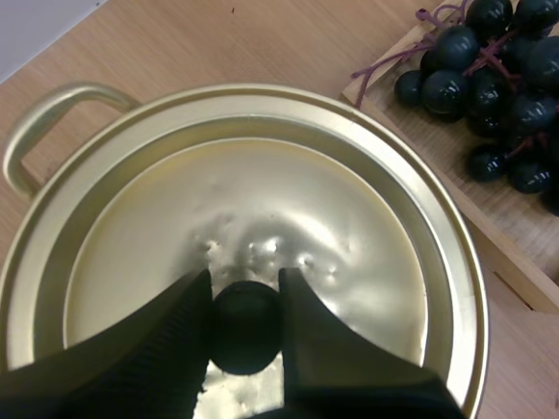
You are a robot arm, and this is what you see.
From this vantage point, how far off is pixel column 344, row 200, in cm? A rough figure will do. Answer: 15 cm from the camera.
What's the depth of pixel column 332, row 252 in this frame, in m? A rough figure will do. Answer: Roughly 0.14 m from the viewpoint.
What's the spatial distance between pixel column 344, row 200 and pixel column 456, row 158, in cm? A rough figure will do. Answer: My estimate is 10 cm.
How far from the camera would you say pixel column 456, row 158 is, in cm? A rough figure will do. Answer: About 21 cm from the camera.
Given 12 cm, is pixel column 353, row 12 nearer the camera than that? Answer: No.
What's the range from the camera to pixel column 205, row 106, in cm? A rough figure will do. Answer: Pixel column 205, row 106 sits about 14 cm away.
